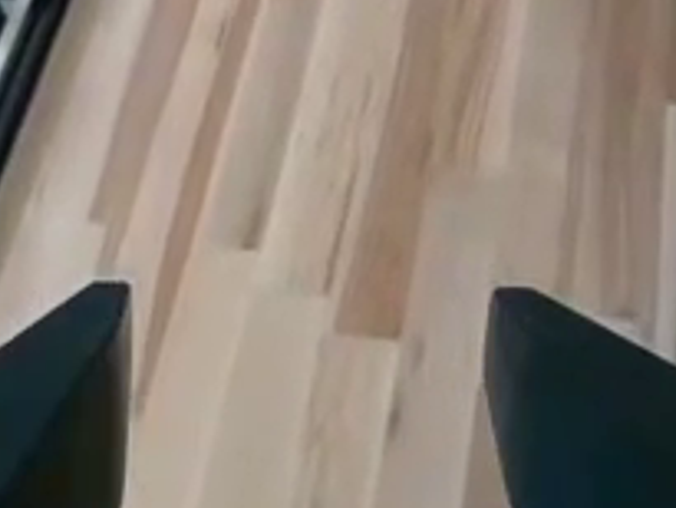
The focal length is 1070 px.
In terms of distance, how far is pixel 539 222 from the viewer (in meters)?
0.633

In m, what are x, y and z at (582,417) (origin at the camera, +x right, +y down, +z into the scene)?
(0.019, 0.013, 0.089)

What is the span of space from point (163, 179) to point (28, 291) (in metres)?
0.110

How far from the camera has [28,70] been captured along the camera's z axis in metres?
0.719

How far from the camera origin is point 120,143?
0.691 metres

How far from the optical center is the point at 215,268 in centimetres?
64.2

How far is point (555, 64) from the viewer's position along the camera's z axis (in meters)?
0.682

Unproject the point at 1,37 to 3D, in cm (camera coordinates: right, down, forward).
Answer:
(-25.3, -16.2, 77.0)

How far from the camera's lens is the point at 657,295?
60.6 cm

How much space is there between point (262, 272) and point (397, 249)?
0.265ft

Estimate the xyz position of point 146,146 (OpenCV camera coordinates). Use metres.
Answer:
(-0.126, -0.070, 0.687)

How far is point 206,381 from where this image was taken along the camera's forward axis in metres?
0.609

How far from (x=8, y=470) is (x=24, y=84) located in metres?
0.691

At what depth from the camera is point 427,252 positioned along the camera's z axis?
0.632 m

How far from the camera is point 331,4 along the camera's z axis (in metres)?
0.725

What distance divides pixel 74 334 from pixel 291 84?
61.9 centimetres
